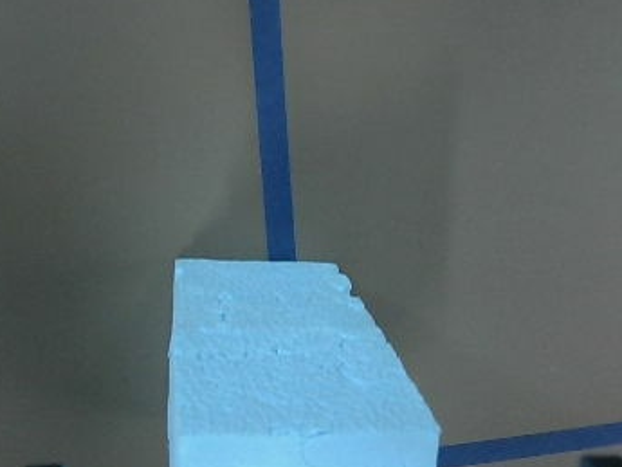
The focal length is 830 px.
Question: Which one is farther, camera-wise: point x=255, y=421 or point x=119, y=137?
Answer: Point x=119, y=137.

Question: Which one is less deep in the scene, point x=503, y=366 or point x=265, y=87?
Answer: Point x=265, y=87.

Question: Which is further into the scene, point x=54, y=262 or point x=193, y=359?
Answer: Point x=54, y=262.

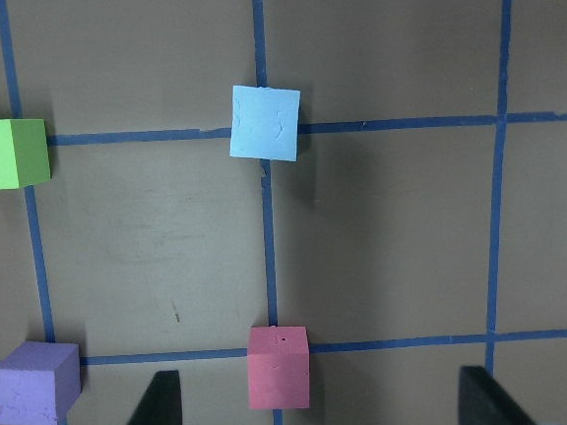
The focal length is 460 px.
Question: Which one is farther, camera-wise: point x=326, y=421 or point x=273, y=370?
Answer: Point x=326, y=421.

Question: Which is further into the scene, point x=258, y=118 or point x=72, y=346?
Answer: Point x=72, y=346.

